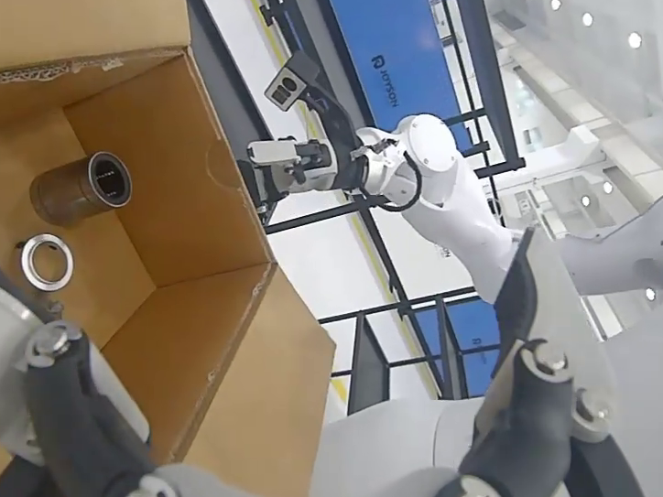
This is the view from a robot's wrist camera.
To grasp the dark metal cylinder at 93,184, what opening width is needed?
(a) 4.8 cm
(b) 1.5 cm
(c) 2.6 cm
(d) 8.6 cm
(a)
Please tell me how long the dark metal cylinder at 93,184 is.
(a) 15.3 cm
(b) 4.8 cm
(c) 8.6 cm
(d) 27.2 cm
(c)
